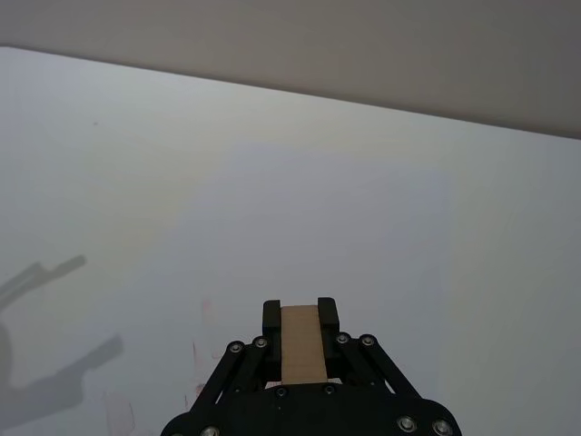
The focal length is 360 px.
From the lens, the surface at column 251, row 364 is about 14.2 centimeters away.
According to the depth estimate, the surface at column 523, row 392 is 19.2 centimeters from the camera.
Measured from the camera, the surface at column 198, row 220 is 29.1 centimeters away.
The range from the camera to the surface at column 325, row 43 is 38.4 centimeters.
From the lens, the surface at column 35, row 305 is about 23.7 centimeters away.
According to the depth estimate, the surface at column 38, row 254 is 26.9 centimeters from the camera.
